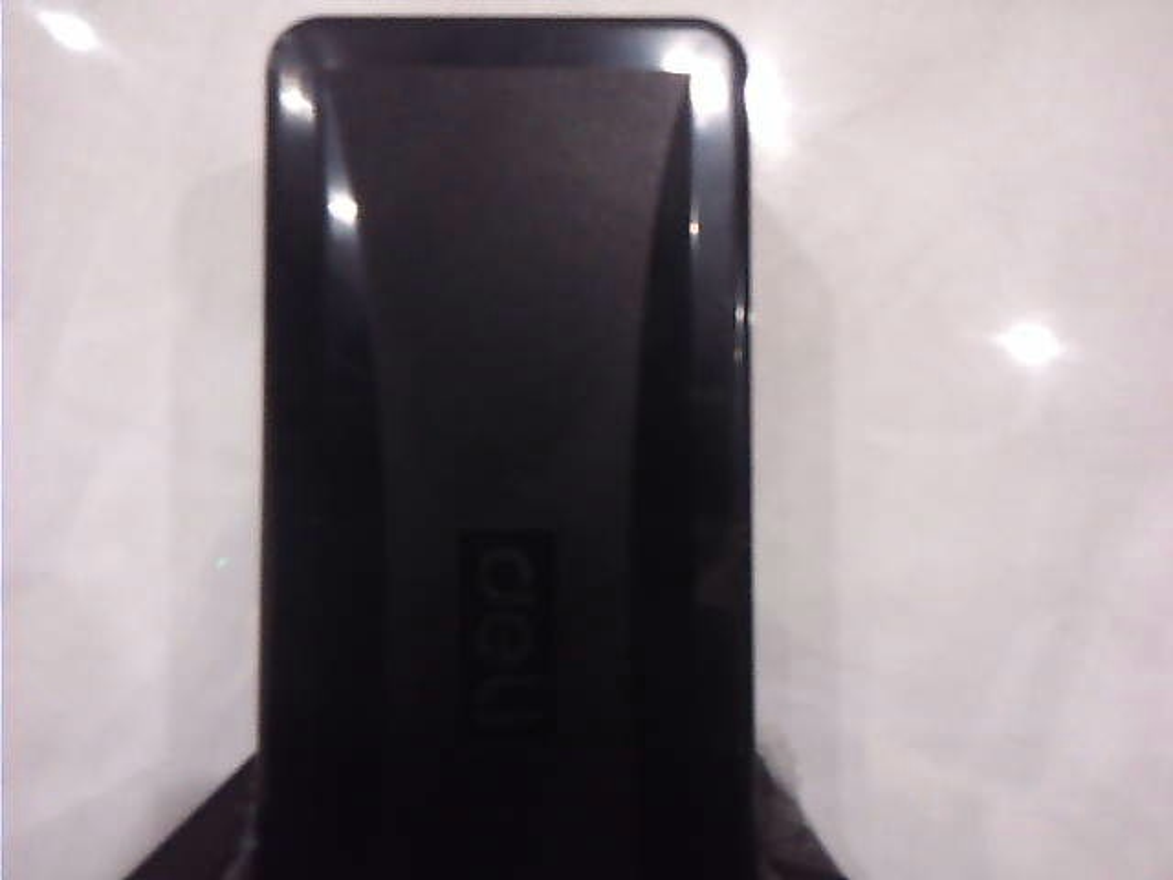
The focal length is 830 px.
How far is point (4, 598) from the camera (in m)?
0.127
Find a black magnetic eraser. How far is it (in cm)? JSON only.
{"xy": [504, 367], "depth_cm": 8.1}
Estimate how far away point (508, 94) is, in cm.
8.2
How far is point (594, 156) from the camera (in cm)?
8.2
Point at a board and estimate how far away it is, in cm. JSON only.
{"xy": [512, 404], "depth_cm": 8.1}
